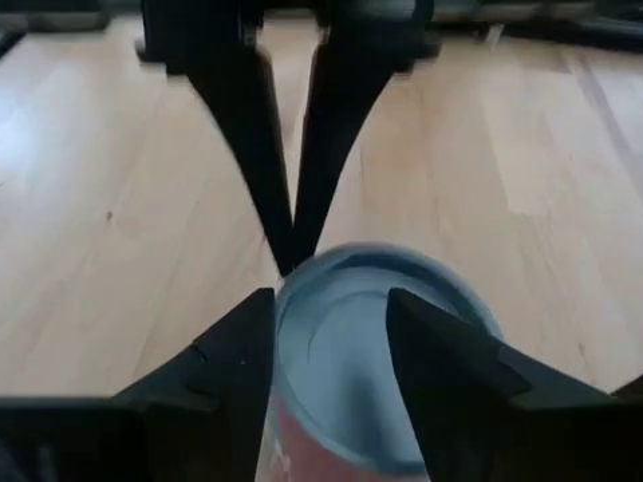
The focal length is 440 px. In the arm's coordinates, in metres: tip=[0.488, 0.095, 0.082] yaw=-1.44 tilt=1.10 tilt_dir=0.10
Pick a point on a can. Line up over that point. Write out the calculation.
Can: pixel (344, 441)
Where the gripper would land: (330, 340)
Error right in the image ≈ 0.003 m
Error up in the image ≈ -0.026 m
Image right, in the arm's axes = (cos(yaw), sin(yaw)) = (cos(-1.44), sin(-1.44)) = (0.130, -0.991)
Image up, in the arm's axes = (-sin(yaw), cos(yaw)) = (0.991, 0.130)
Move = error right · image right + error up · image up = 0.003 · (0.130, -0.991) + (-0.026) · (0.991, 0.130) = (-0.025, -0.006) m
Goal = tip + move = (0.488, 0.095) + (-0.025, -0.006) = (0.463, 0.089) m
Distance to move = √((-0.025)² + (-0.006)²) = 0.026 m
Lined up already (within 0.02 m)? 0.026 ≥ 0.02, so no
